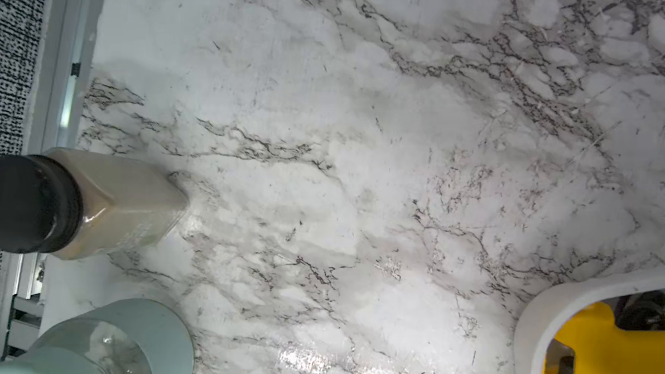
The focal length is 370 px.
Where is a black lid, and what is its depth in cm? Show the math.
Position in the image: (24, 189)
Edge pixels: (25, 156), (25, 252)
Span in the image = 252 - 156 = 96 px
True span ≈ 4.0 cm
Depth = focal length * true span / span in the image = 370 * 4.0 / 96 = 15.4 cm
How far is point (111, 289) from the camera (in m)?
0.278
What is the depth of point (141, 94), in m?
0.263
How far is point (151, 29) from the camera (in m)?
0.258
